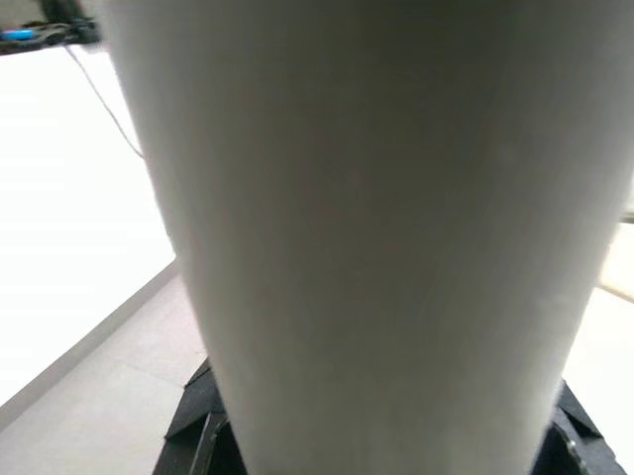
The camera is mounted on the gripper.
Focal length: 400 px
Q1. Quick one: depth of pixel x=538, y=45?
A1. Roughly 0.046 metres from the viewpoint.

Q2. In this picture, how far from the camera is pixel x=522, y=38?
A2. I'd say 0.046 metres.

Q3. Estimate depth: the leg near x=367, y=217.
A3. It's about 0.050 metres away.

